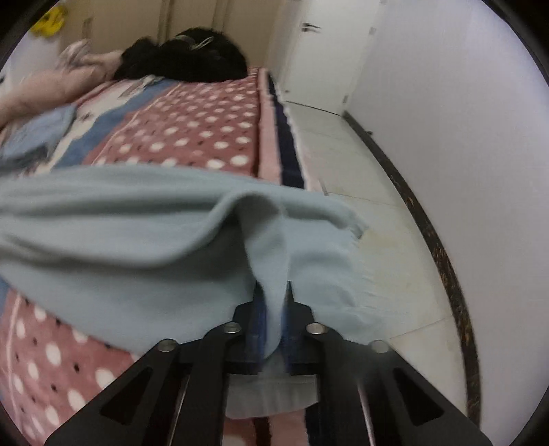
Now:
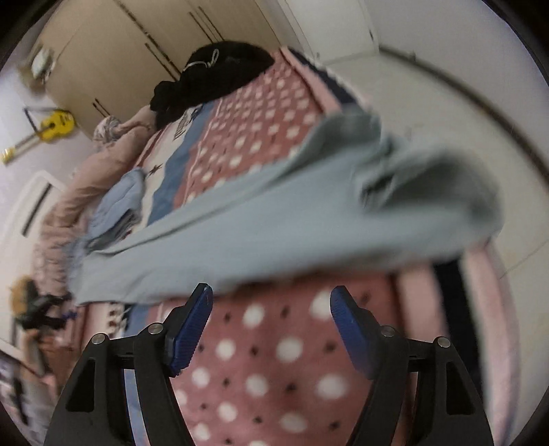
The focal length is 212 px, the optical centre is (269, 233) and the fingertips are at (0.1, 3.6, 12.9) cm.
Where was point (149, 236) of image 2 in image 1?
[43, 186]
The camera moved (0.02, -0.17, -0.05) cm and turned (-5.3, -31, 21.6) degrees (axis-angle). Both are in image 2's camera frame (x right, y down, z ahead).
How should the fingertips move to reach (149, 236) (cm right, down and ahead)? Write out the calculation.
In image 1: (43, 186)
Lens distortion: too large to triangulate
Depth ≈ 29.2 cm
Right of the camera ≈ -18.6 cm
Down from the camera ≈ 0.4 cm
Offset = (right, down, depth) - fingertips = (-18.6, 0.4, 29.2) - (0.1, 3.6, 12.9) = (-18.7, -3.2, 16.3) cm
Would the fingertips close on that exact spot? no
